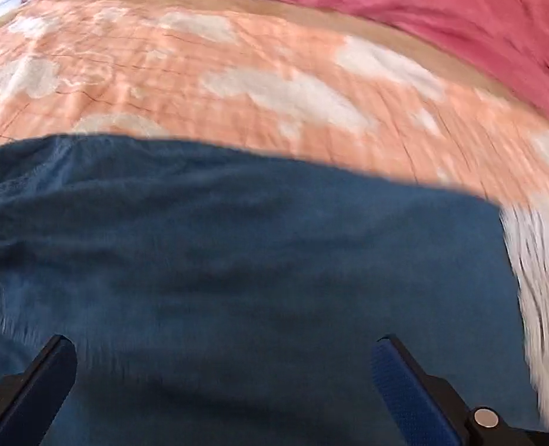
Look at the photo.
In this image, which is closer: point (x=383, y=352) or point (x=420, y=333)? point (x=383, y=352)
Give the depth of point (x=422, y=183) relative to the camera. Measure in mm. 289
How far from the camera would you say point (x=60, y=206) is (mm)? 188
